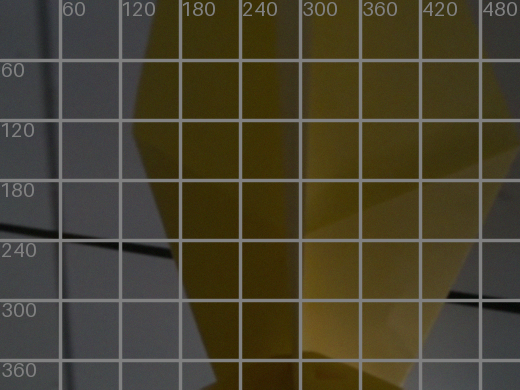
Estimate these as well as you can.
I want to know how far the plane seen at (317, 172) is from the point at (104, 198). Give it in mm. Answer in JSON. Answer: {"answer_mm": 117}
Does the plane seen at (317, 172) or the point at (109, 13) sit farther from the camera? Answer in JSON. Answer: {"answer": "point at (109, 13)"}
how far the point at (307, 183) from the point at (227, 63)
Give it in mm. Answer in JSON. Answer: {"answer_mm": 25}
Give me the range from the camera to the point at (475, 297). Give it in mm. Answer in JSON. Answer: {"answer_mm": 121}
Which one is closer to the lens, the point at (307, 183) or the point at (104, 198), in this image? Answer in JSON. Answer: {"answer": "point at (307, 183)"}
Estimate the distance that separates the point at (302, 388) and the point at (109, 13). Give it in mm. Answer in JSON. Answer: {"answer_mm": 142}
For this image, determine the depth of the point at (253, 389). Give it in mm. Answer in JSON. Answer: {"answer_mm": 73}
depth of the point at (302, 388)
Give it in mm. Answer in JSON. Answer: {"answer_mm": 71}
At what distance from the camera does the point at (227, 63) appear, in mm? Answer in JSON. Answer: {"answer_mm": 75}
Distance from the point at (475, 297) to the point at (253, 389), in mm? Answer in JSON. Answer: {"answer_mm": 81}
